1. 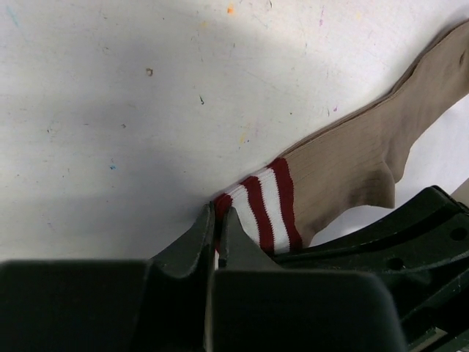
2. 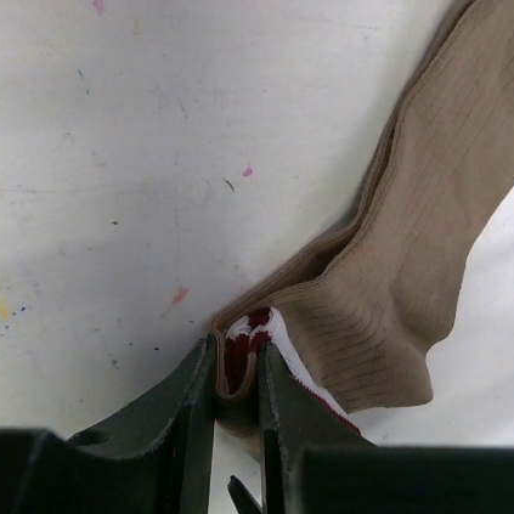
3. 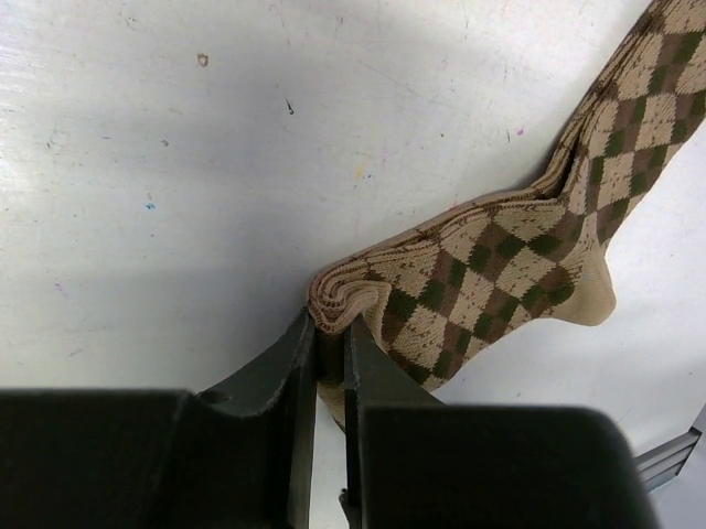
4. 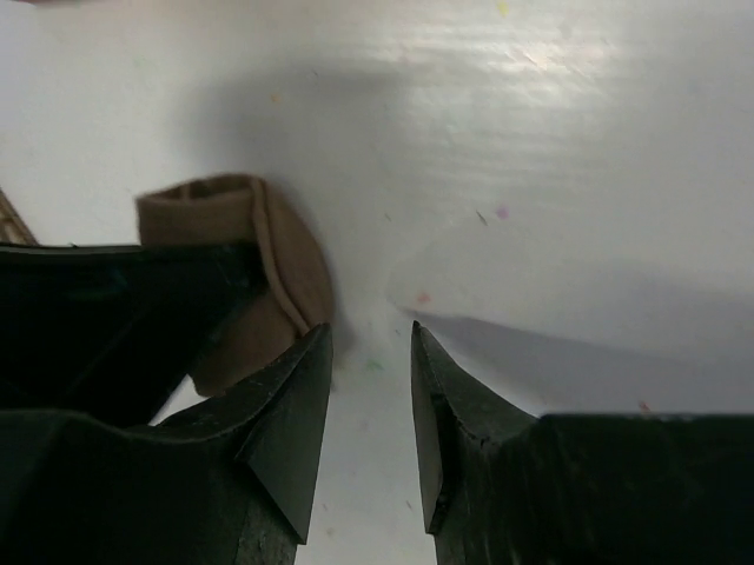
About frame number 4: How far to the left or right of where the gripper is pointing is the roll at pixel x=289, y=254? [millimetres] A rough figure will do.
left: 31 mm
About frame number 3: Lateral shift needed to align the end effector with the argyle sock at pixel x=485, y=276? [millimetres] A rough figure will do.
right: 63 mm
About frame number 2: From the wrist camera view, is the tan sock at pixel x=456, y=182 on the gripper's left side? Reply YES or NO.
NO
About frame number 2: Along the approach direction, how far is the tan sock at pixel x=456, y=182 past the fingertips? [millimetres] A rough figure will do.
70 mm
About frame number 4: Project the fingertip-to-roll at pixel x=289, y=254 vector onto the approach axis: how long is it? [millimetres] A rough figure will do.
35 mm
